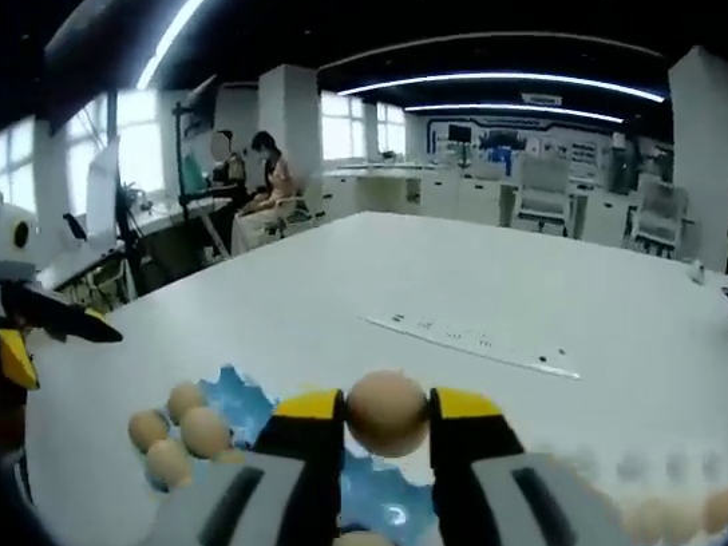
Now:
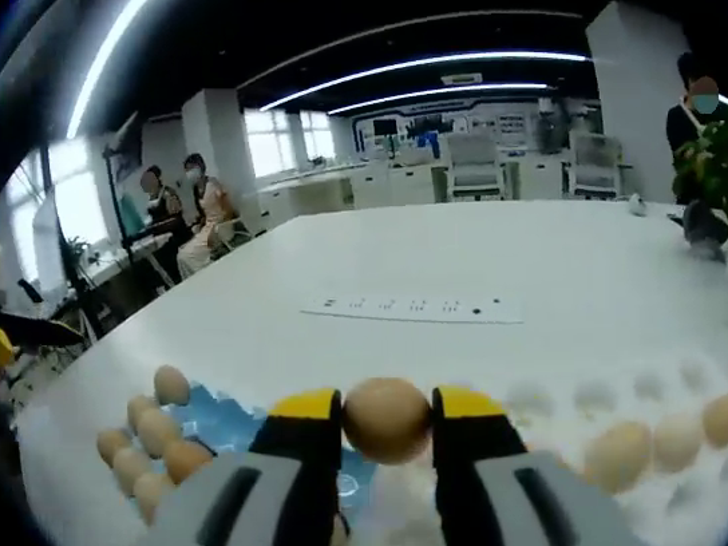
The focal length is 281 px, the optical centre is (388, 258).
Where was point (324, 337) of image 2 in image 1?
[388, 354]
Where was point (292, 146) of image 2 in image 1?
[364, 135]
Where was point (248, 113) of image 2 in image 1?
[325, 95]
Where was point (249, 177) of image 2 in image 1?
[318, 158]
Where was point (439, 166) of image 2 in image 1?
[509, 185]
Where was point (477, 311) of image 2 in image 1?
[542, 358]
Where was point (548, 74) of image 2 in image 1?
[625, 109]
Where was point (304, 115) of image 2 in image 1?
[380, 107]
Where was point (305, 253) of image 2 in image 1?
[373, 254]
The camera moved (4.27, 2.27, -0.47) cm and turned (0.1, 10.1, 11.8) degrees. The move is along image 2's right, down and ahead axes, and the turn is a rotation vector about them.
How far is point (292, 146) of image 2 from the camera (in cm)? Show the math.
Match in image 1: (364, 135)
Lens distortion: too large to triangulate
Depth ≈ 563.5 cm
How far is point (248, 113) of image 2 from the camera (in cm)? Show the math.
Match in image 1: (325, 95)
Lens distortion: too large to triangulate
Depth ≈ 444.2 cm
